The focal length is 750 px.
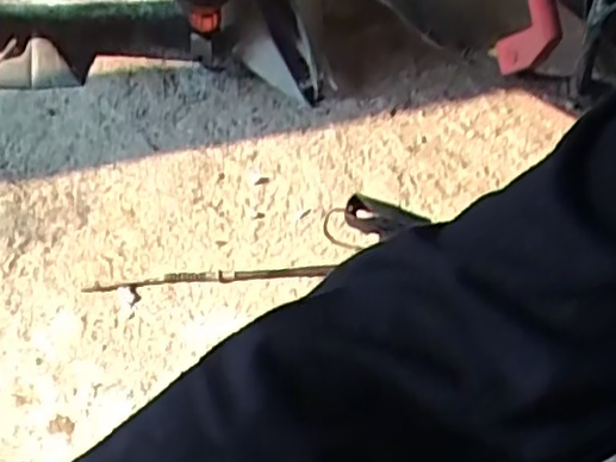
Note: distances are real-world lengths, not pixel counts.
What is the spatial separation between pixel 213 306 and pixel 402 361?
18.58 inches

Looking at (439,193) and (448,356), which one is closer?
(448,356)

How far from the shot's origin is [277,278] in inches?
27.61

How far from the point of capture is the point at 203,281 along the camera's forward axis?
0.689 meters

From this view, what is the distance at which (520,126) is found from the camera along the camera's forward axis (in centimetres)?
85.0

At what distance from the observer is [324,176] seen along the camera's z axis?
2.598 feet

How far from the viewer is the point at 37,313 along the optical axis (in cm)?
65.6

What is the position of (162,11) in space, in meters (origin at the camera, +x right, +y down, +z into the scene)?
(-0.191, -0.287, 1.005)

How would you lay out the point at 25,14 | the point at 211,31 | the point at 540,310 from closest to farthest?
the point at 540,310 < the point at 211,31 < the point at 25,14

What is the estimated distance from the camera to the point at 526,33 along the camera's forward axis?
1.413 ft

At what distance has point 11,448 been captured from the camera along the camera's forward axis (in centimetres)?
57.8

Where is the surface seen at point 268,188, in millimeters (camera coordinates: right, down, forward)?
(-41, -43, 781)

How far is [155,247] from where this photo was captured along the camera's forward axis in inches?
28.43

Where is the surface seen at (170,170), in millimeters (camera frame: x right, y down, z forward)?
(-142, -62, 780)

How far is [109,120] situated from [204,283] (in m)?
0.253

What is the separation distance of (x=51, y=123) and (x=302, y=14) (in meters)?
0.298

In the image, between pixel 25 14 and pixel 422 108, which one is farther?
pixel 25 14

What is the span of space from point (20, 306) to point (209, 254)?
0.178 m

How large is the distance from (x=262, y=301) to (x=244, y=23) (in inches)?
13.61

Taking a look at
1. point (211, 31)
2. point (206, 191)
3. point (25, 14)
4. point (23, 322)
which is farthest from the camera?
point (25, 14)

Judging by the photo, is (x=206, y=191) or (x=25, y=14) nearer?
(x=206, y=191)

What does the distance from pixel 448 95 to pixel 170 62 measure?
0.319 meters

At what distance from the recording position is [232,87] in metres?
0.887
